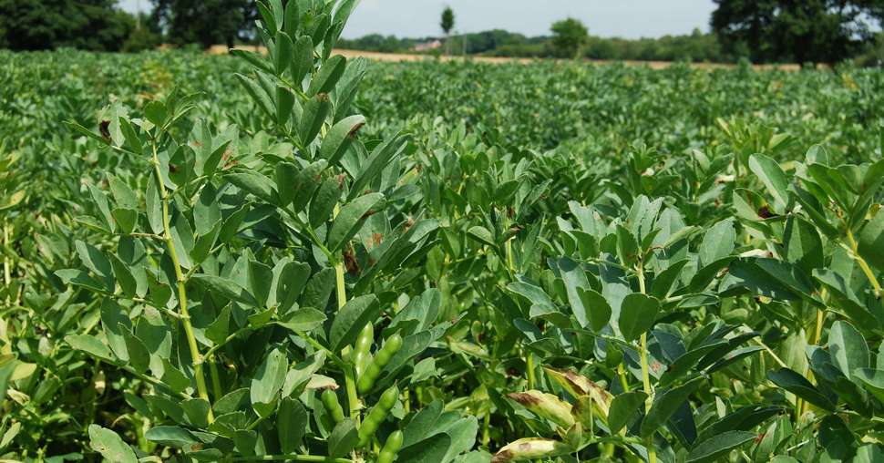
If you stretched a string from the bean plant stem at (180, 286) straight to the green leaf at (800, 387), how long would it be? Tell me briefly.
roughly 70 centimeters
Can you tell how far the green leaf at (800, 387) is from the camera? Tell me briefly.
116 centimeters from the camera.
Please report the distance between the lens and the bean plant stem at (180, 286). Tell me briefly.
127 centimeters from the camera.
How far off is the green bean pod at (377, 415) from whoever took this picture? Tell me briefly.
Close to 118 centimeters.
How far is it from the point at (340, 349) over to the green bean pod at (377, 415)? Tell me briefly.
Estimated: 12 centimeters.
